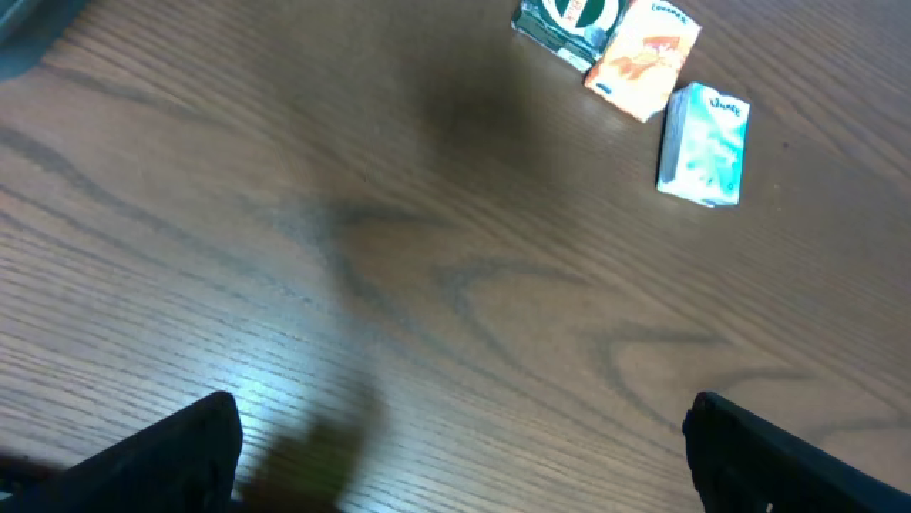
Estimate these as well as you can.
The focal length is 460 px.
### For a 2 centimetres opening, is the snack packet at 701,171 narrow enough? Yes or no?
no

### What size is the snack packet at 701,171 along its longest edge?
~7.6 centimetres

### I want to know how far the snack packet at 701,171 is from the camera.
~30.7 centimetres

